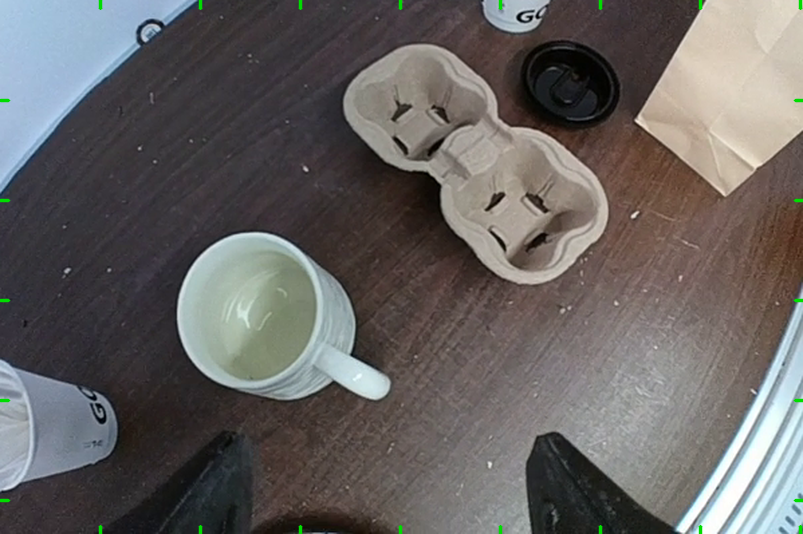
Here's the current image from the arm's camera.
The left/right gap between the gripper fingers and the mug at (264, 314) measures 9.1 centimeters left.
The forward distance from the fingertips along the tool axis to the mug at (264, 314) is 19.4 centimeters.
